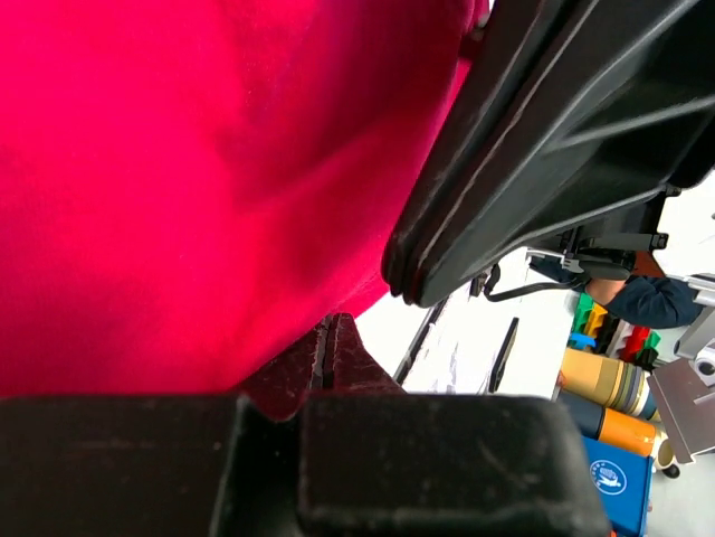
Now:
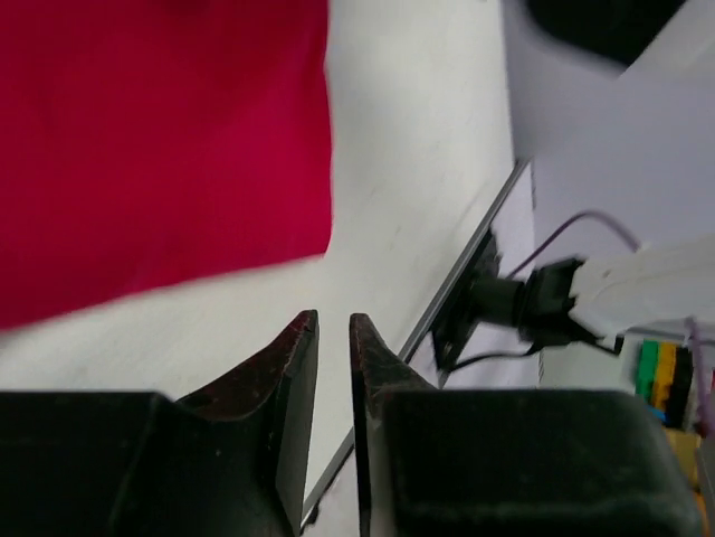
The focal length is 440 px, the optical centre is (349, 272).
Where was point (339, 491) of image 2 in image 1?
hidden
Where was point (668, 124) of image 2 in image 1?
out of view
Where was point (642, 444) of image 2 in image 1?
on the gripper
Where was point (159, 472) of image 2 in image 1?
on the gripper
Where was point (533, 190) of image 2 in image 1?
hidden
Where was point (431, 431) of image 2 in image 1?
on the gripper
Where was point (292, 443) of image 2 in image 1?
on the gripper
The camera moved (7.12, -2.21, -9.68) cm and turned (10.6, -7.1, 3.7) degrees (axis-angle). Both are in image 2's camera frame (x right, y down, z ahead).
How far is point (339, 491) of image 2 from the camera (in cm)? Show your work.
In image 1: hidden, so can't triangulate
Depth by eye ≈ 35.1 cm
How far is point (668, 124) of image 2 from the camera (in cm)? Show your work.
In image 1: out of view, so can't triangulate
Depth by eye ≈ 57.5 cm
